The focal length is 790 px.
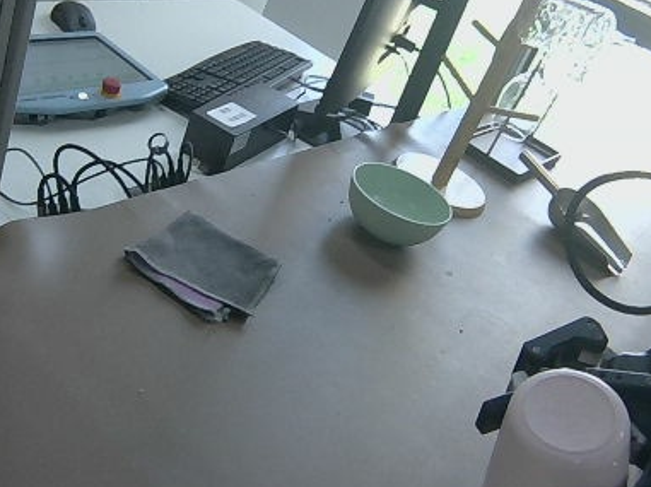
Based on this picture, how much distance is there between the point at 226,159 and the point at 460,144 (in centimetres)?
34.1

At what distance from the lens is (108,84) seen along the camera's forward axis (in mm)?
1174

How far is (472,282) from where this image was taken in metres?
0.985

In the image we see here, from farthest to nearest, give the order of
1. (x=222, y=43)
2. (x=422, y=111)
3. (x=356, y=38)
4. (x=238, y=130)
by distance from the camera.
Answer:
(x=222, y=43) > (x=422, y=111) > (x=238, y=130) > (x=356, y=38)

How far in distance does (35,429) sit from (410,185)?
23.94 inches

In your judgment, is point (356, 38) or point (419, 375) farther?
point (356, 38)

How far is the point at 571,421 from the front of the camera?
1.342 ft

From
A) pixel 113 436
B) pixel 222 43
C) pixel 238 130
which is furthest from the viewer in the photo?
pixel 222 43

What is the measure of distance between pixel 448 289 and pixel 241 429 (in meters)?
0.384

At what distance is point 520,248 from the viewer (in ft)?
3.654

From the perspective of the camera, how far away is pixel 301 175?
105.3 centimetres

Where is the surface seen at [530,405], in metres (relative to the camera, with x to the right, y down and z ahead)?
(0.105, 0.083, 0.417)

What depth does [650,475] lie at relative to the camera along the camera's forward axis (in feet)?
1.398

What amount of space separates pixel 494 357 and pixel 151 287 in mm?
374

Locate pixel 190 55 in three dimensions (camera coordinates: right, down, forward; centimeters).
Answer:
(-25.9, -36.2, 150.6)

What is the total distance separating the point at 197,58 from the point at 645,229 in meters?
0.857

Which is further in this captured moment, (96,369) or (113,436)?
(96,369)

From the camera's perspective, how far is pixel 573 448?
40.3 centimetres

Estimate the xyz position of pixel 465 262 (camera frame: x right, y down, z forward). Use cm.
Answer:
(17.7, 2.3, 102.1)

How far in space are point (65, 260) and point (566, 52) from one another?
67.7 centimetres

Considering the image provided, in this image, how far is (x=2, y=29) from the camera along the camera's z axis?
0.566 m

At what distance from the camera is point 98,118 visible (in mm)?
1176

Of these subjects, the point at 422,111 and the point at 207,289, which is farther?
the point at 422,111
